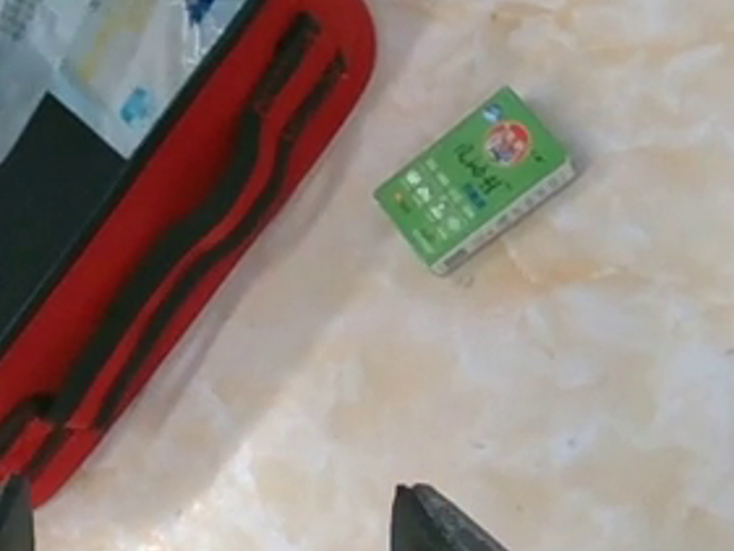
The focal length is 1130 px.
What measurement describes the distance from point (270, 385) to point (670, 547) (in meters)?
0.144

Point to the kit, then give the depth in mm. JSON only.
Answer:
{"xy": [178, 215], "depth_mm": 369}

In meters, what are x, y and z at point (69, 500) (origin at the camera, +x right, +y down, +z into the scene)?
(-0.114, 0.085, 0.416)

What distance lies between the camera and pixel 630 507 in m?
0.354

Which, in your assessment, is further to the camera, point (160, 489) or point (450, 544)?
point (160, 489)

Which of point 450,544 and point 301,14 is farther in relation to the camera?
point 301,14

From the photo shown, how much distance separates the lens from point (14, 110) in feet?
1.176

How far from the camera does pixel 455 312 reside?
1.278 feet

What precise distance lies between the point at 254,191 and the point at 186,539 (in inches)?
4.99

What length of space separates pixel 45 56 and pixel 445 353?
16.4cm

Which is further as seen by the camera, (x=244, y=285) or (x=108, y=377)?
(x=244, y=285)

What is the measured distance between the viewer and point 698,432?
354 mm

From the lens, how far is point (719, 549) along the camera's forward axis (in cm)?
34.3

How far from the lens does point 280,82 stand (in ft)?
1.215

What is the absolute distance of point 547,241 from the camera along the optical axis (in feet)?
1.267

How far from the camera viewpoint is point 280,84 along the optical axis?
14.61 inches

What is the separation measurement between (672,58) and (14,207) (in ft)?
0.841

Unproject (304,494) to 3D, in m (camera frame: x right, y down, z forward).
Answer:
(-0.022, 0.076, 0.388)
